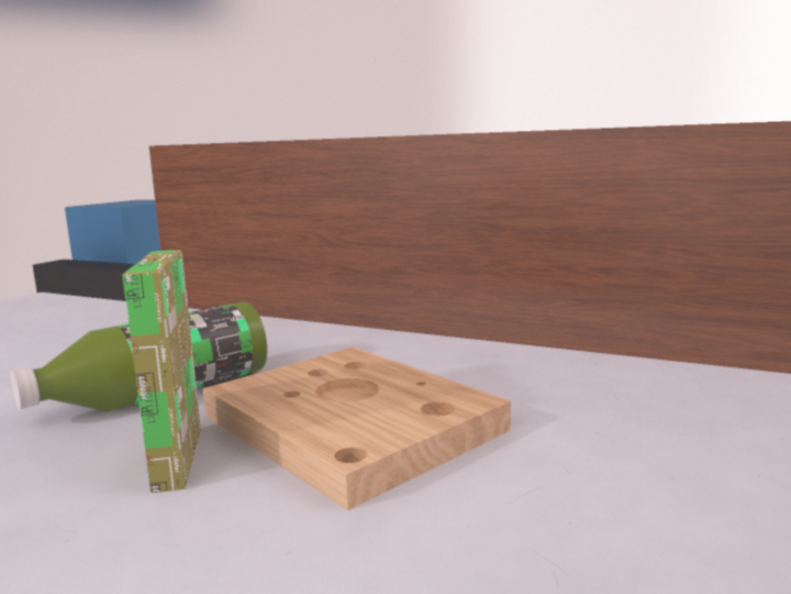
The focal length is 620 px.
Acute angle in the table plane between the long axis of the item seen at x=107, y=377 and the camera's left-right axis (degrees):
41
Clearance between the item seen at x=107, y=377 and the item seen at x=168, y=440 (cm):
5.2
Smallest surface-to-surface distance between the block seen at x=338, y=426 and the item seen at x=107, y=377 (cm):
3.8
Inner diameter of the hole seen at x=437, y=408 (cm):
2.5
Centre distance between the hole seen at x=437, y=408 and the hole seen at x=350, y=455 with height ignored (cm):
8.8
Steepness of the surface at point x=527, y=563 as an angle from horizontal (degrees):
0
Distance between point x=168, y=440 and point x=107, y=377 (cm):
13.7
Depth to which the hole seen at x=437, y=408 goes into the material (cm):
0.9
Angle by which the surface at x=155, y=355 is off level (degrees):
90
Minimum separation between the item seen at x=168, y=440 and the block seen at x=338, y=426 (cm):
1.5
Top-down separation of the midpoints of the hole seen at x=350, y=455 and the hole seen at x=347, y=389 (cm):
10.9
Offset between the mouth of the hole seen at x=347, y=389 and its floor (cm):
0.9
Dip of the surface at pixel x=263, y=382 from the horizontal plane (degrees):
0
